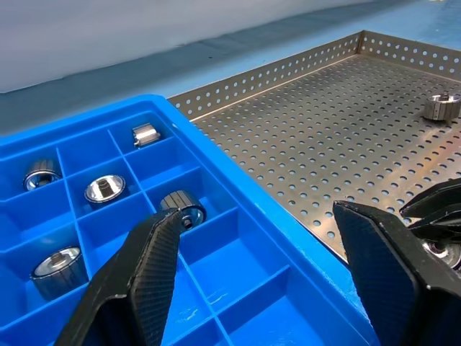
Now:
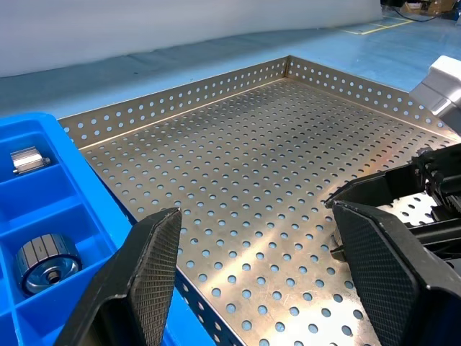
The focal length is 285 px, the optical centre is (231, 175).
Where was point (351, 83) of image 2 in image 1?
[434, 55]
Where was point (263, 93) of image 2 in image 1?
[337, 70]
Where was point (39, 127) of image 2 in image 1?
[153, 106]
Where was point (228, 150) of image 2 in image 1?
[310, 125]
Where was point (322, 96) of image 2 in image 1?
[399, 70]
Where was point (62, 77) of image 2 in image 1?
[147, 65]
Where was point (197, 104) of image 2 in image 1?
[274, 84]
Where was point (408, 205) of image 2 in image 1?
out of view
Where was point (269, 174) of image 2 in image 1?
[352, 146]
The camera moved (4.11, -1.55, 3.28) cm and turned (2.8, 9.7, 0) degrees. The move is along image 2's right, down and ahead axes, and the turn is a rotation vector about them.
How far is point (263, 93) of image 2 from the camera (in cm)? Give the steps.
In image 1: (337, 70)
Lens distortion: small
Without the rotation = (337, 70) rotated by (-2.8, -9.7, 0) degrees = (284, 90)
Shift in x = 284 - 263 = 21 px
Pixels from centre = 284 - 231 = 53 px
Depth = (focal length × move right - pixels from centre × move ahead) / shift = (285 × 4.11 - 53 × 3.28) / 21 = (1171.35 - 173.84) / 21 = 997.51 / 21 = 47.5 cm
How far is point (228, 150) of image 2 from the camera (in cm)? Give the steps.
In image 1: (310, 125)
Lens distortion: small
Without the rotation = (310, 125) rotated by (-2.8, -9.7, 0) degrees = (260, 141)
Shift in x = 260 - 228 = 32 px
Pixels from centre = 260 - 231 = 29 px
Depth = (focal length × move right - pixels from centre × move ahead) / shift = (285 × 4.11 - 29 × 3.28) / 32 = (1171.35 - 95.12) / 32 = 1076.23 / 32 = 33.6 cm
